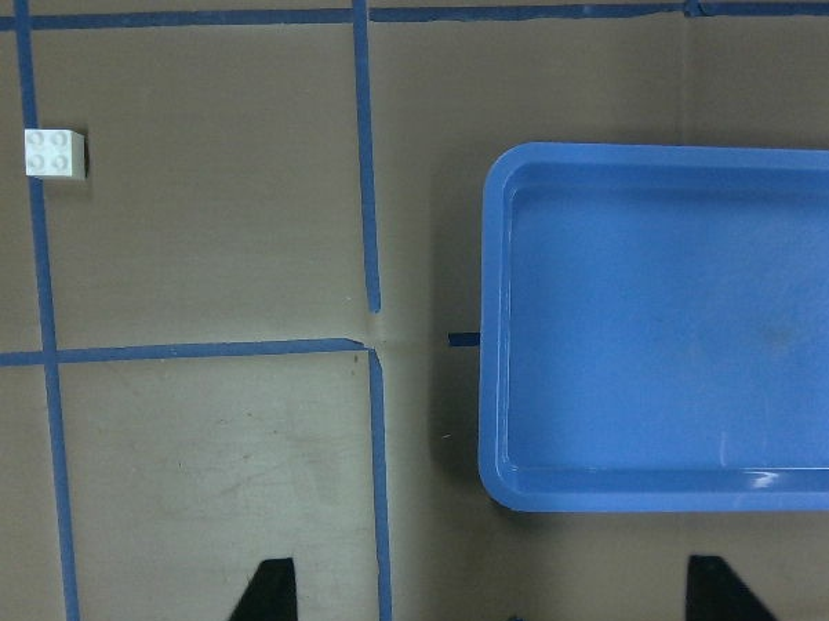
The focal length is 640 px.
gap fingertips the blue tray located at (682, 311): 38.2 centimetres
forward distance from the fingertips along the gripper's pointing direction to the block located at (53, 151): 30.4 centimetres
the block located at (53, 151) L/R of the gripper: Left
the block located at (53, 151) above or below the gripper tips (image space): Above
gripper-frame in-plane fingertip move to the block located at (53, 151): 29.0 centimetres left, 15.2 centimetres up
